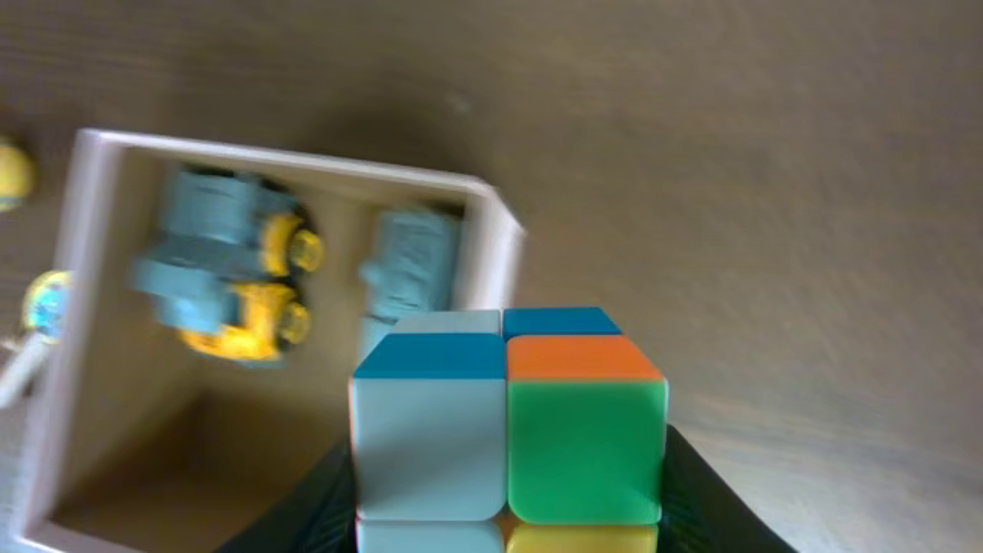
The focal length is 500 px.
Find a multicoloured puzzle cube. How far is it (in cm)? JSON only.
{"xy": [510, 404], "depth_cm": 8.1}
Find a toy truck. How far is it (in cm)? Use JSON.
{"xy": [231, 258], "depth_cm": 24.5}
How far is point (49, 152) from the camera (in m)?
0.355
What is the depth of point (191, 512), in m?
0.271
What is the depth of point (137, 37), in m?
0.347
